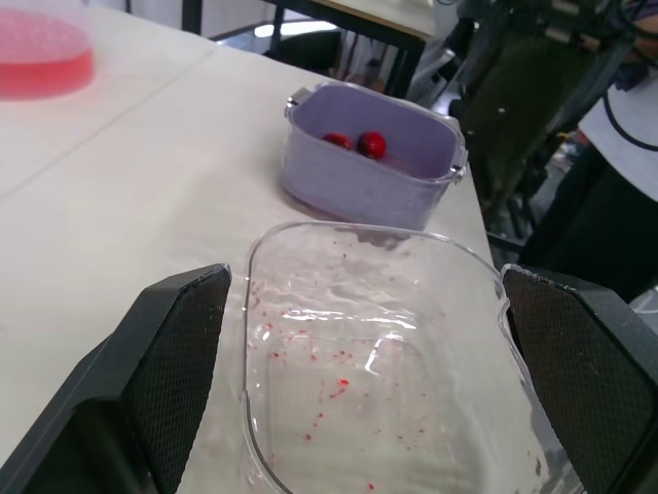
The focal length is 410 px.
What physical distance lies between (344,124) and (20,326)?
1.112 ft

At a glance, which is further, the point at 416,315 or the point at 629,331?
the point at 416,315

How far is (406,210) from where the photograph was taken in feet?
1.106

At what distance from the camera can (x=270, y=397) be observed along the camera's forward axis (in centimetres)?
22.4

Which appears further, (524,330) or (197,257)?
(197,257)

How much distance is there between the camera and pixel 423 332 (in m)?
0.294

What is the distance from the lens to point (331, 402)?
23.3cm

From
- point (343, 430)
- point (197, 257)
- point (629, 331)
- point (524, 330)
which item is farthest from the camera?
point (197, 257)

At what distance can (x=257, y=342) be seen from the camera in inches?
9.69

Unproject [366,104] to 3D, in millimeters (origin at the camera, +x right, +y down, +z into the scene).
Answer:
(36, -150, 430)

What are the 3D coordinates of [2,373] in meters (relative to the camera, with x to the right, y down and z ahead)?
(-0.162, 0.062, 0.196)

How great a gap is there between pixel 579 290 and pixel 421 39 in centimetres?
126.4

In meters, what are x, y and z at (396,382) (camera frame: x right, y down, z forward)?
(0.041, 0.086, 0.257)

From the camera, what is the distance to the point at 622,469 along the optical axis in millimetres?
62

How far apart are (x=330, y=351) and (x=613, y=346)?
0.208 meters

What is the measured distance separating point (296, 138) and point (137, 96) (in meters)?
0.236

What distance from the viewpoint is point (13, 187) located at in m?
0.295

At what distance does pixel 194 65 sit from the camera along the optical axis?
54.5cm

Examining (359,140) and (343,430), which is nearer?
(343,430)

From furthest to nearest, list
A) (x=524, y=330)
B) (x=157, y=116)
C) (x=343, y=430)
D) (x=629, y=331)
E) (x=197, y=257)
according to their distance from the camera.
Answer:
(x=157, y=116) > (x=197, y=257) > (x=343, y=430) > (x=524, y=330) > (x=629, y=331)

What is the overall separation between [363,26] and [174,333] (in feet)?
4.243

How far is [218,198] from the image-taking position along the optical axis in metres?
0.347
